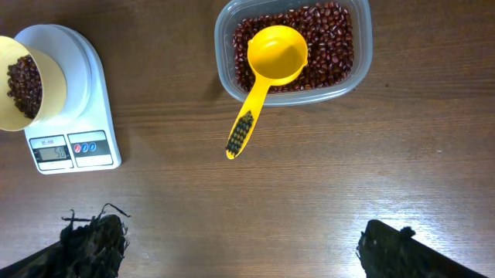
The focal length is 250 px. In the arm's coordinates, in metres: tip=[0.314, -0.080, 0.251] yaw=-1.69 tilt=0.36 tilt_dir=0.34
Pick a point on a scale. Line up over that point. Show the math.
Scale: at (71, 139)
Going straight down, the gripper lands at: (277, 144)
Gap right in the picture ≈ -0.316 m
Gap up in the picture ≈ 0.000 m
Picture right, in the arm's axes = (cos(yaw), sin(yaw)) = (cos(-1.69), sin(-1.69)) = (-0.119, -0.993)
Picture up, in the arm's axes = (-sin(yaw), cos(yaw)) = (0.993, -0.119)
Move = gap right × picture right + gap up × picture up = -0.316 × (-0.119, -0.993) + 0.000 × (0.993, -0.119) = (0.038, 0.314) m
Goal = tip + move = (0.314, -0.080) + (0.038, 0.314) = (0.352, 0.234) m
Length of the move = √(0.038² + 0.314²) = 0.316 m
Lined up before the move (within 0.02 m)? 0.316 ≥ 0.02, so no
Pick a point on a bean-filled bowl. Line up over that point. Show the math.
Bean-filled bowl: at (332, 22)
Going straight down, the gripper lands at: (277, 144)
Gap right in the picture ≈ 0.060 m
Gap up in the picture ≈ 0.144 m
Picture right, in the arm's axes = (cos(yaw), sin(yaw)) = (cos(-1.69), sin(-1.69)) = (-0.119, -0.993)
Picture up, in the arm's axes = (-sin(yaw), cos(yaw)) = (0.993, -0.119)
Move = gap right × picture right + gap up × picture up = 0.060 × (-0.119, -0.993) + 0.144 × (0.993, -0.119) = (0.136, -0.077) m
Goal = tip + move = (0.314, -0.080) + (0.136, -0.077) = (0.450, -0.157) m
Length of the move = √(0.136² + (-0.077)²) = 0.156 m
Lined up before the move (within 0.02 m)? 0.156 ≥ 0.02, so no
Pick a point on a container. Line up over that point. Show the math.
Container: at (284, 100)
Going straight down, the gripper lands at: (277, 144)
Gap right in the picture ≈ 0.010 m
Gap up in the picture ≈ 0.059 m
Picture right, in the arm's axes = (cos(yaw), sin(yaw)) = (cos(-1.69), sin(-1.69)) = (-0.119, -0.993)
Picture up, in the arm's axes = (-sin(yaw), cos(yaw)) = (0.993, -0.119)
Move = gap right × picture right + gap up × picture up = 0.010 × (-0.119, -0.993) + 0.059 × (0.993, -0.119) = (0.057, -0.017) m
Goal = tip + move = (0.314, -0.080) + (0.057, -0.017) = (0.371, -0.097) m
Length of the move = √(0.057² + (-0.017)²) = 0.059 m
Lined up before the move (within 0.02 m)? 0.059 ≥ 0.02, so no
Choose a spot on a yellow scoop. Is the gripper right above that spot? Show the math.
Yellow scoop: at (277, 46)
Going straight down, the gripper lands at: (277, 144)
Gap right in the picture ≈ 0.000 m
Gap up in the picture ≈ 0.118 m
Picture right, in the arm's axes = (cos(yaw), sin(yaw)) = (cos(-1.69), sin(-1.69)) = (-0.119, -0.993)
Picture up, in the arm's axes = (-sin(yaw), cos(yaw)) = (0.993, -0.119)
Move = gap right × picture right + gap up × picture up = 0.000 × (-0.119, -0.993) + 0.118 × (0.993, -0.119) = (0.117, -0.014) m
Goal = tip + move = (0.314, -0.080) + (0.117, -0.014) = (0.431, -0.094) m
Length of the move = √(0.117² + (-0.014)²) = 0.118 m
Lined up (within 0.02 m)? 0.118 ≥ 0.02, so no
